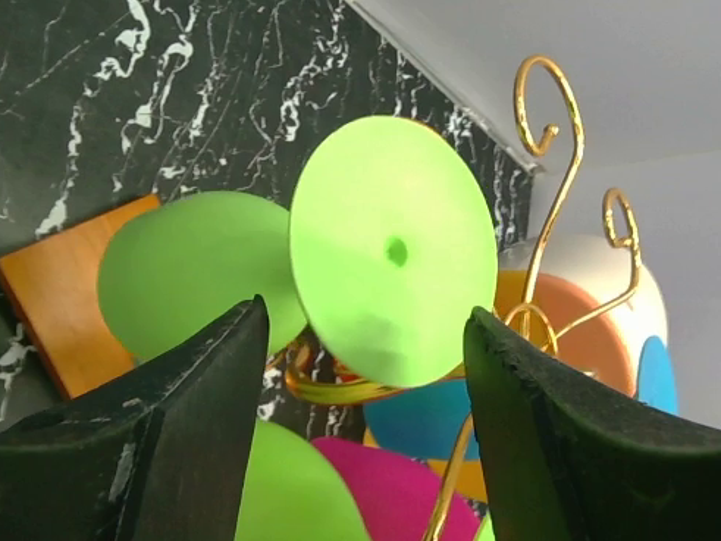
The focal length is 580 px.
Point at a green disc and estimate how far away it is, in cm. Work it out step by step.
Location: (391, 231)
Edges: (392, 118), (392, 385)
Apparent size = 385 - 118 = 267 px
True size: about 7.1 cm
Distance from the camera = focal length * true size / apparent size = 580 * 7.1 / 267 = 15.4 cm
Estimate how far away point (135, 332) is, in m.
0.225
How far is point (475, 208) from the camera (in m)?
0.176
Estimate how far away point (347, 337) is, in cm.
14.1
